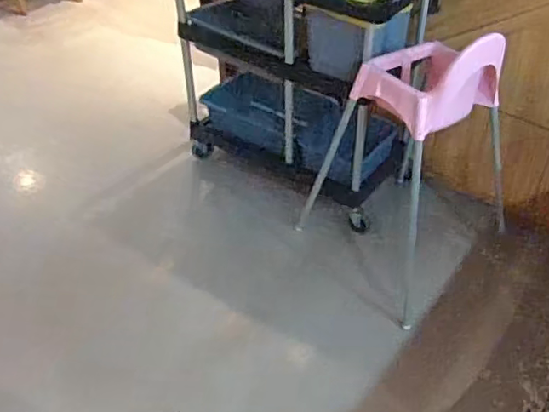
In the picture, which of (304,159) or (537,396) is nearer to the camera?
(537,396)

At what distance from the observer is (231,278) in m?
2.308

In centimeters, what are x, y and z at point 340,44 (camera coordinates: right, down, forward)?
(23.4, -56.7, 192.6)

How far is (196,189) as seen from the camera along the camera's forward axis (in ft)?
8.275

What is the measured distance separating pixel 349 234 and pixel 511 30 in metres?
0.977

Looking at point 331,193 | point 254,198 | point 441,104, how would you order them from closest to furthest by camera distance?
1. point 441,104
2. point 331,193
3. point 254,198

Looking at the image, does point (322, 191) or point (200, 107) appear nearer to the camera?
point (322, 191)

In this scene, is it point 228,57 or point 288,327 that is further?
point 228,57

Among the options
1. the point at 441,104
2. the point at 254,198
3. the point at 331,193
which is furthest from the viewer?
the point at 254,198

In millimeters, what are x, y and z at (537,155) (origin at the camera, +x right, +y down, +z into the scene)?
(1020, -197, 1995)

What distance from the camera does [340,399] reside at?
5.184ft

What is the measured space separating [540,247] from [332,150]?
0.908 meters

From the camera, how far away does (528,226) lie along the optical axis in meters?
2.082

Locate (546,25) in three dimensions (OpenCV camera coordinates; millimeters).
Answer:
(940, -631, 1762)

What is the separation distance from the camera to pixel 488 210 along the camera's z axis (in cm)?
208.0

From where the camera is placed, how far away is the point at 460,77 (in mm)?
1525

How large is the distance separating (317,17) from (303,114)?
397 mm

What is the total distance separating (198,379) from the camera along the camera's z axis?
66.16 inches

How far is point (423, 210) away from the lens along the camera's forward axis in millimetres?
2215

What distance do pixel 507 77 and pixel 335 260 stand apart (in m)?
0.958

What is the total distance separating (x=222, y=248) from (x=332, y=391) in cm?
93.3

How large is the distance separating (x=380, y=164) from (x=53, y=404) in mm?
1303

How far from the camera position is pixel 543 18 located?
175.8cm
